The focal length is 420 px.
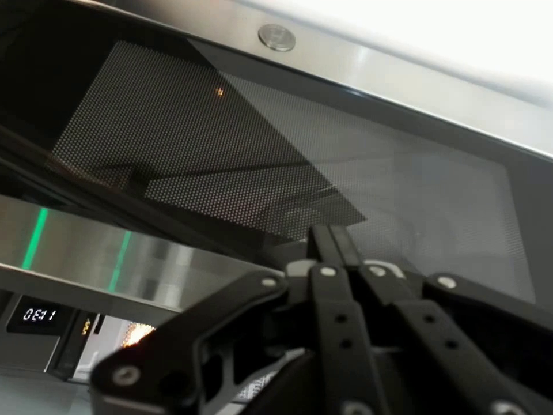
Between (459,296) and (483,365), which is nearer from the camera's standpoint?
(483,365)

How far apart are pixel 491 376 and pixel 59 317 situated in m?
0.48

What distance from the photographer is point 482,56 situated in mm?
403

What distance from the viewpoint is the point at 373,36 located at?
0.40 metres

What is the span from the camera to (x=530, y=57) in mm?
399

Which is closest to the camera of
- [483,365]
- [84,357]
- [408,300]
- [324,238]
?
[483,365]

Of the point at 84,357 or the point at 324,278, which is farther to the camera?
the point at 84,357

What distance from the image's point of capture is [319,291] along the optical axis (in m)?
0.12

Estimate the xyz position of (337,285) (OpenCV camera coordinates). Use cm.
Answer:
(1.7, 2.2, 12.1)

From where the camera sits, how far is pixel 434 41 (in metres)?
0.40

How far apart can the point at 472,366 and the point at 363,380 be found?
2.2cm

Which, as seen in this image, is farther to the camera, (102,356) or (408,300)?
(102,356)

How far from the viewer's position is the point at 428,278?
127mm

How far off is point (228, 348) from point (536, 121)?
0.40 meters

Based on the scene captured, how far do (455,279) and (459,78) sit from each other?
14.10 inches

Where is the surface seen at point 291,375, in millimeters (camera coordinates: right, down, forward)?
(3, 35, 88)

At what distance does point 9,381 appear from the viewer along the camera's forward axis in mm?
542

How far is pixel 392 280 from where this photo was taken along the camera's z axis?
4.95 inches

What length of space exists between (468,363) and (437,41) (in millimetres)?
377

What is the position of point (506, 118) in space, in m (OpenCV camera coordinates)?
(0.201, -0.078, 0.387)

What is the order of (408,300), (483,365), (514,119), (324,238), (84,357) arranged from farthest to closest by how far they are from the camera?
(84,357) → (514,119) → (324,238) → (408,300) → (483,365)

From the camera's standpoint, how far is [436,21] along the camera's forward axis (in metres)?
0.38

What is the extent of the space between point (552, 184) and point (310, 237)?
0.954 ft
